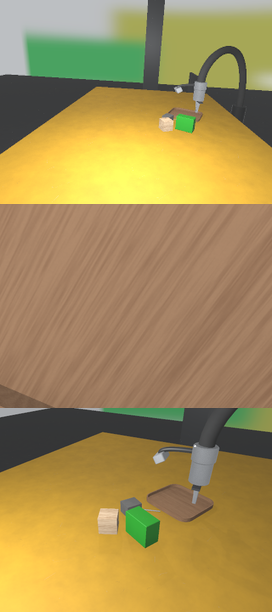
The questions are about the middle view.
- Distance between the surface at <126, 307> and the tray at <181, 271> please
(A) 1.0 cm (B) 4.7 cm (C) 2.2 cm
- (C) 2.2 cm
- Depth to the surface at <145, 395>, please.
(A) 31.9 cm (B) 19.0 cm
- (B) 19.0 cm
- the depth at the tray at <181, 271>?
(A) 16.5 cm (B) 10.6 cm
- (A) 16.5 cm
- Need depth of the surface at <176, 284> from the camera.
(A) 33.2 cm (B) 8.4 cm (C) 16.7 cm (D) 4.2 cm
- (C) 16.7 cm
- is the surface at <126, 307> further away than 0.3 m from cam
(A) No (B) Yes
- (A) No
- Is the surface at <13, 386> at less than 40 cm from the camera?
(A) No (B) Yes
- (B) Yes
